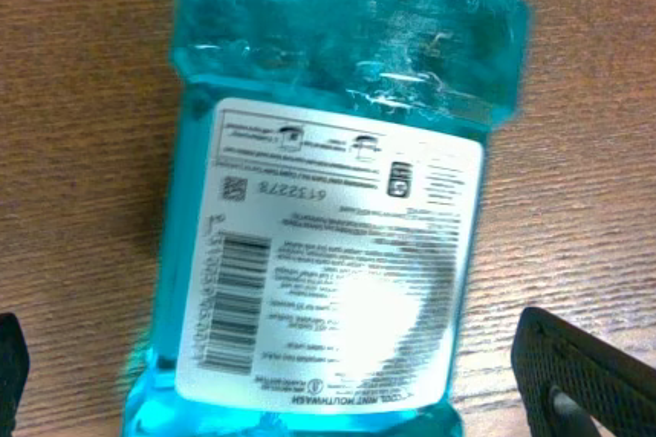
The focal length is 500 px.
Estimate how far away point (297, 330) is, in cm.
9.2
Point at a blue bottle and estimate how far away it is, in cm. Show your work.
Pixel: (355, 20)
Endpoints: (175, 161), (477, 199)
Size in pixels = √((477 − 175)² + (199 − 161)²) = 304 px
Real size ≈ 6.1 cm
Depth = focal length × real size ÷ size in pixels = 500 × 6.1 ÷ 304 = 10.0 cm
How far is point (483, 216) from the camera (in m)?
0.138
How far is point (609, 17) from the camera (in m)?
0.141
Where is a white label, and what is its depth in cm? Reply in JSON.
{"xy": [338, 203], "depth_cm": 9.2}
